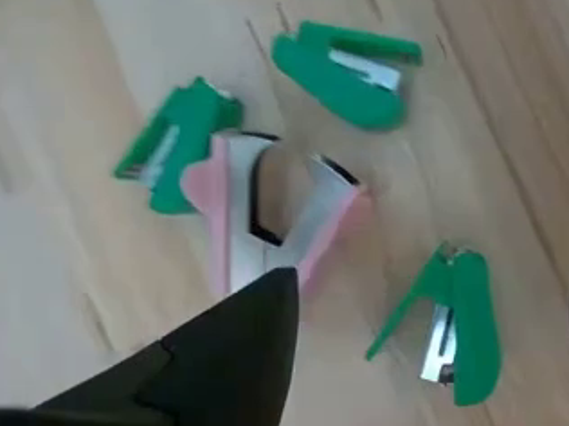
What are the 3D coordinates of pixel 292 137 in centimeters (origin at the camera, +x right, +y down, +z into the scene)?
(0.3, -2.3, 17.6)

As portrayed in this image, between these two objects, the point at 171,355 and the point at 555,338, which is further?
the point at 555,338

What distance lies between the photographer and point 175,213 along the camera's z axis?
0.567 ft

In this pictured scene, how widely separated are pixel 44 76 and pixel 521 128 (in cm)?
15.2

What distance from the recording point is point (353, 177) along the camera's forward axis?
0.171 metres

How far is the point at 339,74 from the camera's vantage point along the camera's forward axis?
0.509 feet

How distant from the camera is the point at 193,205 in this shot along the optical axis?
0.172 metres

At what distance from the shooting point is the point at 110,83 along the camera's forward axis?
7.69 inches

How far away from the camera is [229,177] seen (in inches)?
6.37

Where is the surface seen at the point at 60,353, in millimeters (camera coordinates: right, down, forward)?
(-71, 45, 205)

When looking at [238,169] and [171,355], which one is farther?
[238,169]

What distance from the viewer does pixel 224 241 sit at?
167mm

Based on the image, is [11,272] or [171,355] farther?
[11,272]

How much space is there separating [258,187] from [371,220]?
3.4cm

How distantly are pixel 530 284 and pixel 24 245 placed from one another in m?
0.162

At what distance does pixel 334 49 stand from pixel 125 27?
0.241 ft

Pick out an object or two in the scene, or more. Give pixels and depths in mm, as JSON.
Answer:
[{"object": "pink remover", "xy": [238, 223], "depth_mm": 165}]

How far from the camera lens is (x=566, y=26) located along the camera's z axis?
0.488ft
